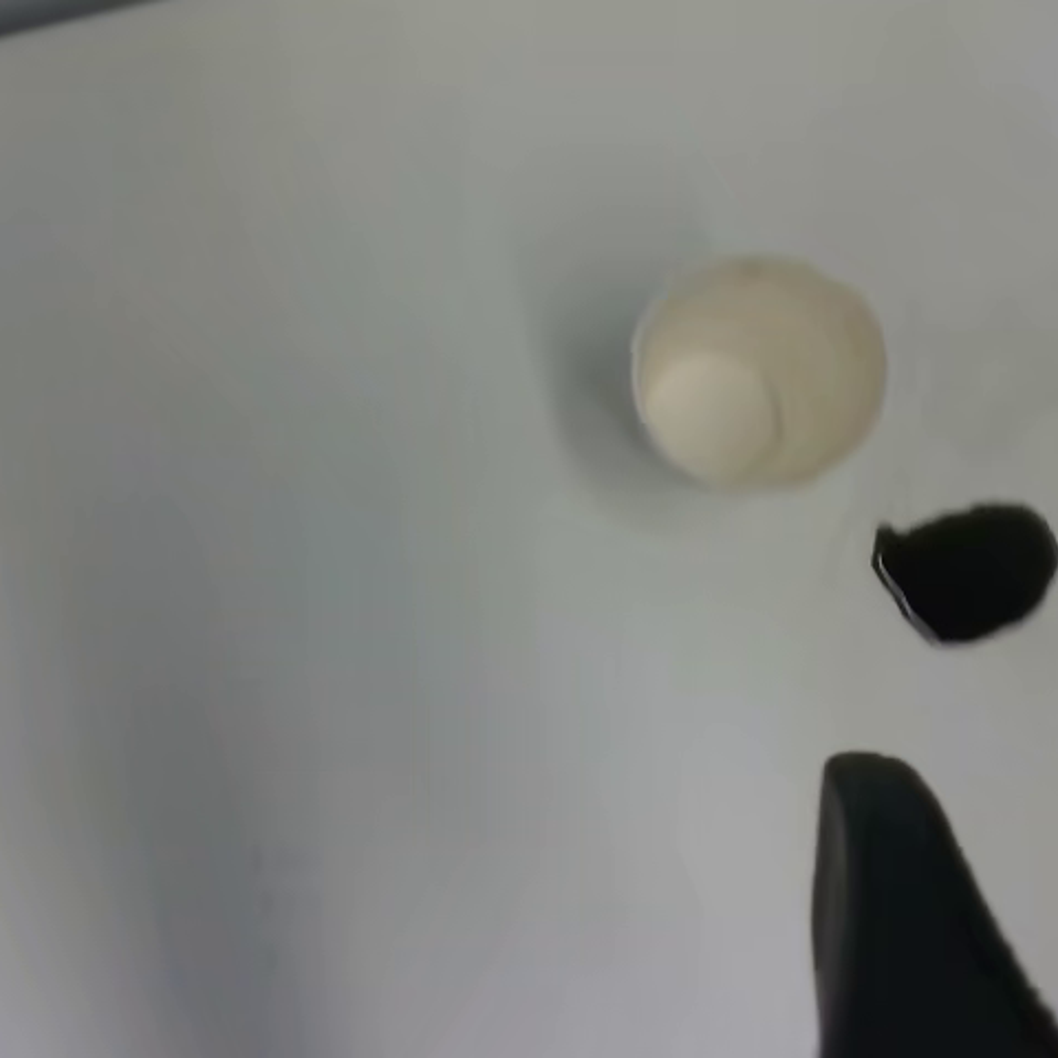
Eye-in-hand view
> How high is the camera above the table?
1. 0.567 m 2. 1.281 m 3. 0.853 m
1
